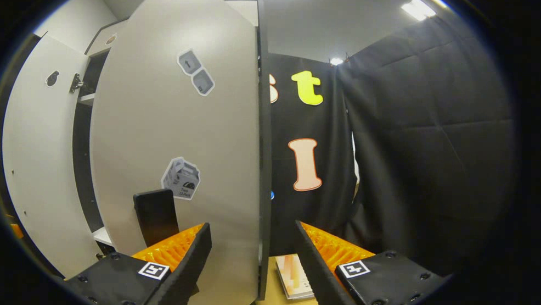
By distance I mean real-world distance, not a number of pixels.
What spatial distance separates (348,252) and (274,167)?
77.1 cm

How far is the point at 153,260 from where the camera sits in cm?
6.7

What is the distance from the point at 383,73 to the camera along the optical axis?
0.691 metres

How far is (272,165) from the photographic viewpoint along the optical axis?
856 millimetres

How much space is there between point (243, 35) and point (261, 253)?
502mm

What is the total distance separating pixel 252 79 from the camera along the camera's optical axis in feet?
0.937

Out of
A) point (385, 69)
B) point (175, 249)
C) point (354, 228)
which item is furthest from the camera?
point (354, 228)

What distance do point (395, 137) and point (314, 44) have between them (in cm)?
99.6

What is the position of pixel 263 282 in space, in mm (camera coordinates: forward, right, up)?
(312, -6, -357)

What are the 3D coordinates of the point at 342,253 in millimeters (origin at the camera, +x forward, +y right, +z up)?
(88, 49, -74)

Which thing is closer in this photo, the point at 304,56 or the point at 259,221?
the point at 259,221

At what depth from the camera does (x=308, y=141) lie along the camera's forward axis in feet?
3.133

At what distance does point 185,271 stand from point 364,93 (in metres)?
1.103

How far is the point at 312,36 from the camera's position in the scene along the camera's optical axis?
1.036 metres

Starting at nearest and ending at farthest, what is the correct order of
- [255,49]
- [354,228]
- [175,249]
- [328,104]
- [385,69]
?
[175,249], [255,49], [385,69], [354,228], [328,104]

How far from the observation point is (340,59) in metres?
1.075

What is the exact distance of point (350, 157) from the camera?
0.998 meters

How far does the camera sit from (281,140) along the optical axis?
0.901m

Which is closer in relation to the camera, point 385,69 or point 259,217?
point 259,217

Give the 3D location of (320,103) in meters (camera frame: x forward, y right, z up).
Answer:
(1.036, 0.322, 0.353)

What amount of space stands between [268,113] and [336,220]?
94.9cm

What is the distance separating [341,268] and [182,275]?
0.086 meters

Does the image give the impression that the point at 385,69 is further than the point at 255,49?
Yes
